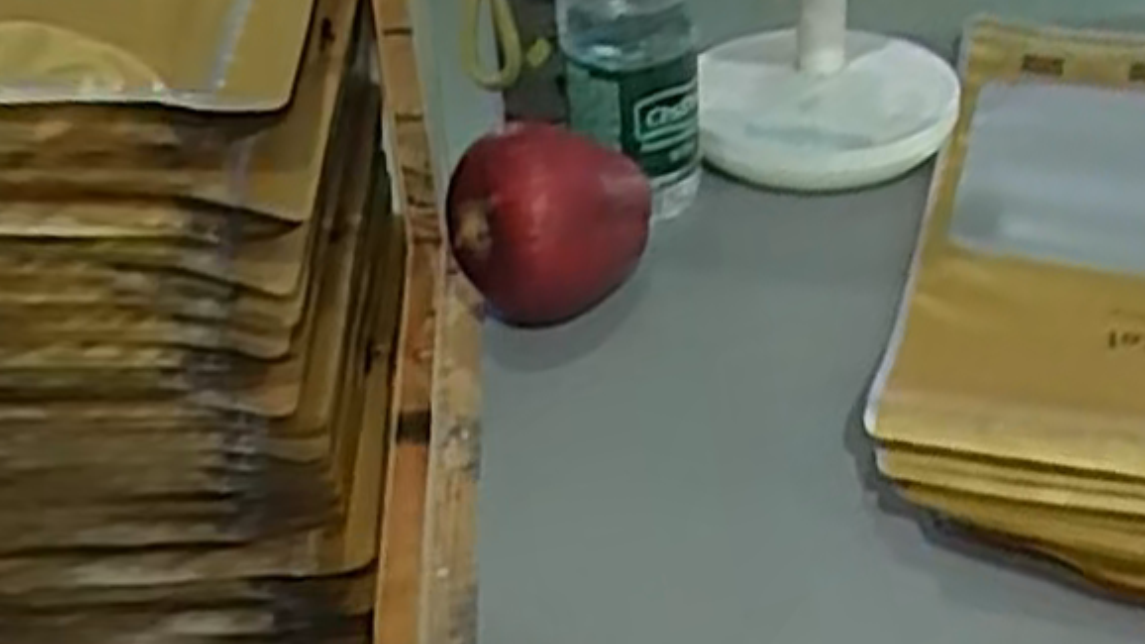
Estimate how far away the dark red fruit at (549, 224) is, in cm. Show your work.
Opposite edges: (445, 217), (651, 217)
True size ~ 8.6 cm
Size in pixels = 651 - 445 = 206 px
Focal length ~ 1490 px
Depth = focal length * true size / size in pixels = 1490 * 8.6 / 206 = 62.2 cm
